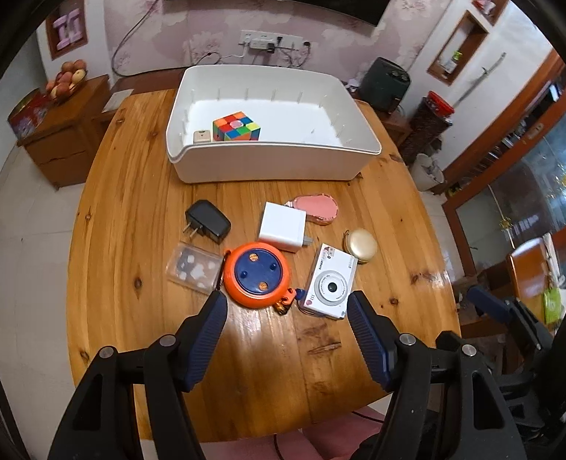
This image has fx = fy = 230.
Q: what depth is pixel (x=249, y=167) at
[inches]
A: Approximately 11.8 in.
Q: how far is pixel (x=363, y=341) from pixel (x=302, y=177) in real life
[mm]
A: Approximately 287 mm.
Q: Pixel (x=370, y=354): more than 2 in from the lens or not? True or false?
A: True.
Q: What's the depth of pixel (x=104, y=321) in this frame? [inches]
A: Approximately 7.9 in.
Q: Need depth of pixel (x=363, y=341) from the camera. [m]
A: Approximately 0.088 m.
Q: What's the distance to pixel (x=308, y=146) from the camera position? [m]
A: Approximately 0.275 m.
